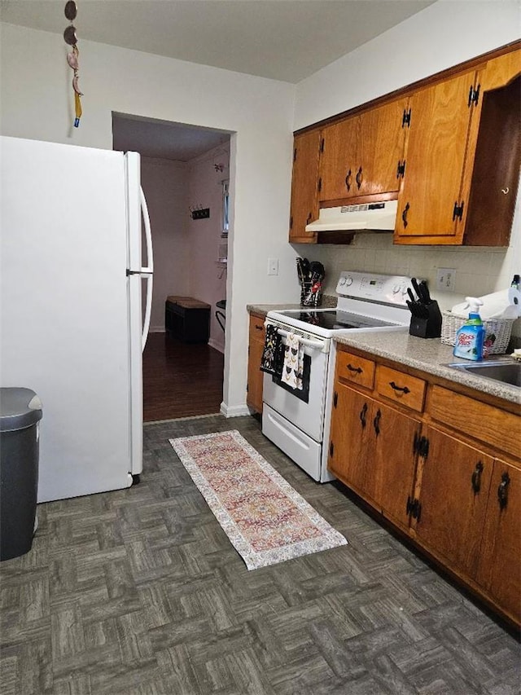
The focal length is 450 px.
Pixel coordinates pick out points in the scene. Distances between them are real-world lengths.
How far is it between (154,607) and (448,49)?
9.19 ft

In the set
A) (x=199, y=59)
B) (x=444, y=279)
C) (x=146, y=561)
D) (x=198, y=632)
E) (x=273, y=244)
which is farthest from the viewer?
(x=273, y=244)

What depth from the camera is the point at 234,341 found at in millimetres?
3590

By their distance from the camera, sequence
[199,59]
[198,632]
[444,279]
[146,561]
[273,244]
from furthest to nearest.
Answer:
[273,244], [199,59], [444,279], [146,561], [198,632]

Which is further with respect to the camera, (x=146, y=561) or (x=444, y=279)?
(x=444, y=279)

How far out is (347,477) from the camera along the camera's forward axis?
2.44 m

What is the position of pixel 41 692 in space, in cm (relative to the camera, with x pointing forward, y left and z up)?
(136, 65, -103)

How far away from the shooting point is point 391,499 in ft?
6.97

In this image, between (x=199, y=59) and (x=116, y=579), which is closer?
(x=116, y=579)

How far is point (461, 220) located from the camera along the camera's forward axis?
2.13 meters

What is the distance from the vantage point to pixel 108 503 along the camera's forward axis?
2.38 m

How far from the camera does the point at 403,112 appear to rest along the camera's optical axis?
8.10 feet

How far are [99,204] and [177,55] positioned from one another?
1460mm

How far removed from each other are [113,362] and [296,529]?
4.11 ft

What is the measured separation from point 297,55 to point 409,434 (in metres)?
2.49

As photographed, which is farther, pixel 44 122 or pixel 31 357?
pixel 44 122

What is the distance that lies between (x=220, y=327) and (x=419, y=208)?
3.94 meters

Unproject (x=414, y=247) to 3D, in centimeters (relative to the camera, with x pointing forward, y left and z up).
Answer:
(277, -94, 61)

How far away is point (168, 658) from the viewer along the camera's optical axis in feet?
4.90

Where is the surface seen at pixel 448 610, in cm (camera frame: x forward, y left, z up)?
(173, -72, -100)

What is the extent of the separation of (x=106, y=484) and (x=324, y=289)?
7.21ft

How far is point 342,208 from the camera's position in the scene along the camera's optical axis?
299 centimetres

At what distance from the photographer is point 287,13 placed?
2.40m
